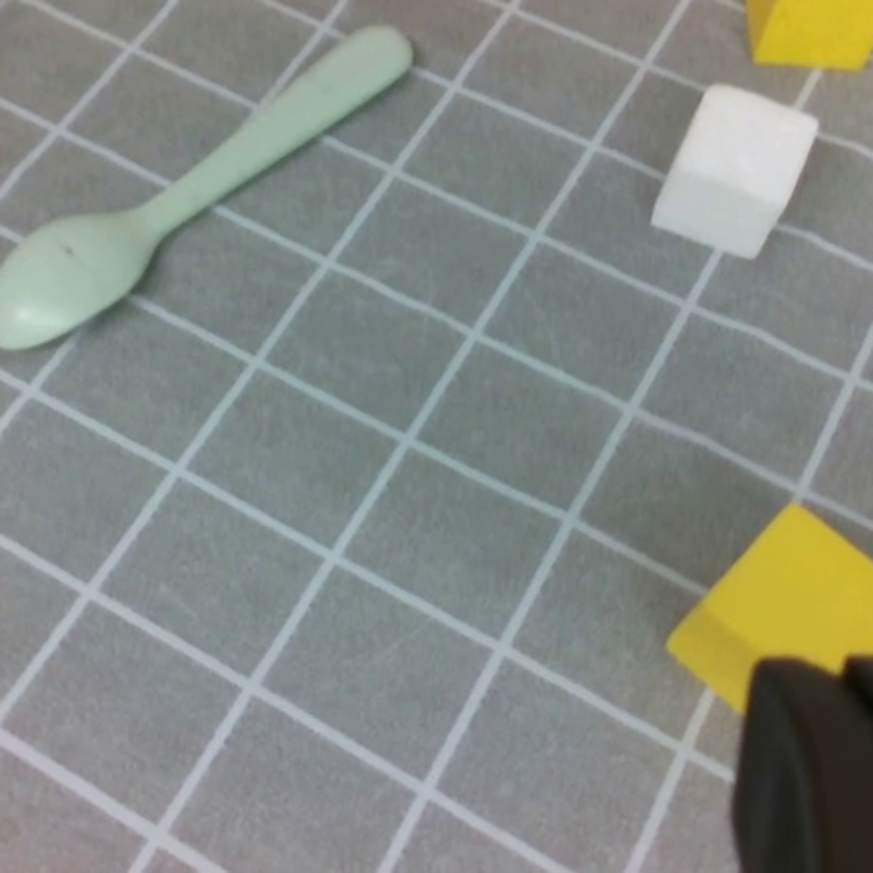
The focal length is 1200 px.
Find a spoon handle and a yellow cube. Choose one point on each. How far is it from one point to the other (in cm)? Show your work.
Spoon handle: pixel (373, 56), depth ~ 36.9 cm
Yellow cube: pixel (804, 596), depth ~ 26.5 cm
Difference in the image plane ~ 17.7 cm
Depth difference = 36.9 - 26.5 = 10.4 cm
Distance = sqrt(difference in the image plane**2 + depth difference**2) = sqrt(17.7**2 + 10.4**2) = 20.5 cm
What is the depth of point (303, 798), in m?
0.278
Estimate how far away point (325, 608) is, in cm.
29.8
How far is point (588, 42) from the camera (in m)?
0.385
